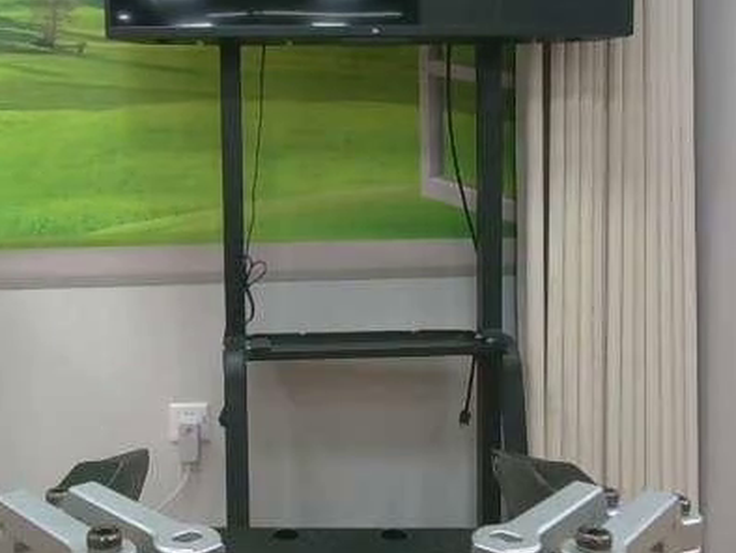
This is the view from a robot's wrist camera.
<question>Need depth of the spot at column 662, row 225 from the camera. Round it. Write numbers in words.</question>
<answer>one hundred fifty-six centimetres</answer>
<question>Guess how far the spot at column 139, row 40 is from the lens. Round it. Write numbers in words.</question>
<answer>one hundred twenty-seven centimetres</answer>
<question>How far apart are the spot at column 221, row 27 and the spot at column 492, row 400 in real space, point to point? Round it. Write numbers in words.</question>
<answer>eighty-nine centimetres</answer>
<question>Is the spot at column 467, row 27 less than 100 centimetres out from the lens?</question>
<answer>no</answer>
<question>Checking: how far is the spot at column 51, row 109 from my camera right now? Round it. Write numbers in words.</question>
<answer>one hundred forty-four centimetres</answer>
